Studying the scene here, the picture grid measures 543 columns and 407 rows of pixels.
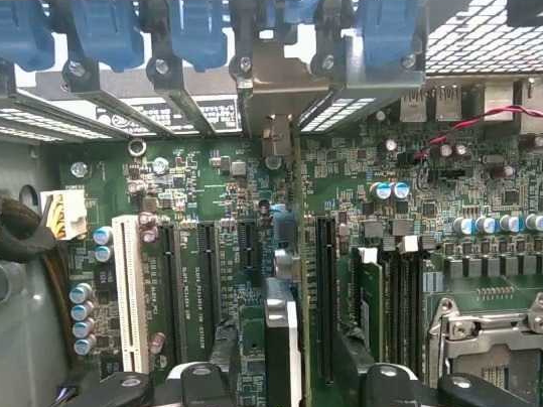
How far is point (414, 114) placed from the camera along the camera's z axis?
0.196 meters

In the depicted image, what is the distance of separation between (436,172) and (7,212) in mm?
203

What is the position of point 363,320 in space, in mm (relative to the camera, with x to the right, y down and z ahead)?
(48, 61, 206)

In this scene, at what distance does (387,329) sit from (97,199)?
0.170 metres

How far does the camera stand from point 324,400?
0.217 m

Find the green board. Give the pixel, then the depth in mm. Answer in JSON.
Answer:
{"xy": [430, 241], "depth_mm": 199}

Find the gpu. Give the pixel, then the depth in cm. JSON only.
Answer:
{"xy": [281, 321], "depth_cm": 14.2}

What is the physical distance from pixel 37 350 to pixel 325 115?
0.171 metres

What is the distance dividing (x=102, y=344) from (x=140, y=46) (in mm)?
172

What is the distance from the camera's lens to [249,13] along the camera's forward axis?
0.094 metres

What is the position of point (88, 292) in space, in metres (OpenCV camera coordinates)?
(-0.095, 0.046, 0.203)

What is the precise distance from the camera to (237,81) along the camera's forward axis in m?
0.101

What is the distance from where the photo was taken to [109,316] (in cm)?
20.8

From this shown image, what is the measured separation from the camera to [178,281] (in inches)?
8.00

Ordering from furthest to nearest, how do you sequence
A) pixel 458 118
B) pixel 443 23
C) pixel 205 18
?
pixel 458 118 > pixel 443 23 > pixel 205 18

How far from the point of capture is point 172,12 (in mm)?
84

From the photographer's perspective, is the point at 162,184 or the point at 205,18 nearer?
the point at 205,18

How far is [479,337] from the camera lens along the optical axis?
214 millimetres

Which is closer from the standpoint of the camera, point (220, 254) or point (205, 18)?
point (205, 18)
